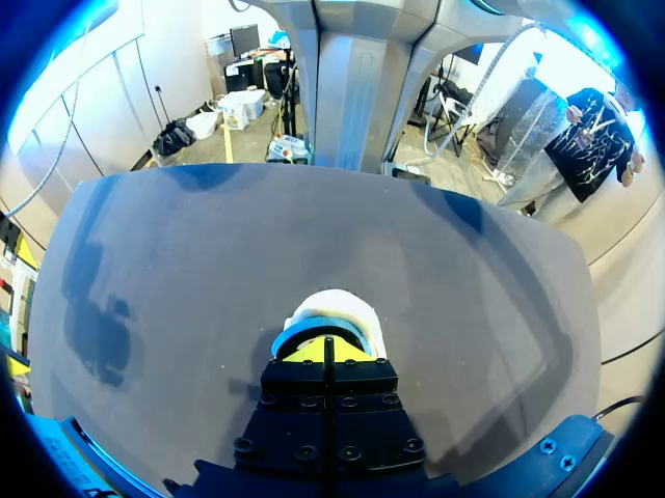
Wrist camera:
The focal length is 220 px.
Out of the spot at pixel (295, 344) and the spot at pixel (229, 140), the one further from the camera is the spot at pixel (229, 140).
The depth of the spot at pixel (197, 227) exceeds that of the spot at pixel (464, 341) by 5 cm.
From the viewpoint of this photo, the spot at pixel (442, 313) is 23 cm away.
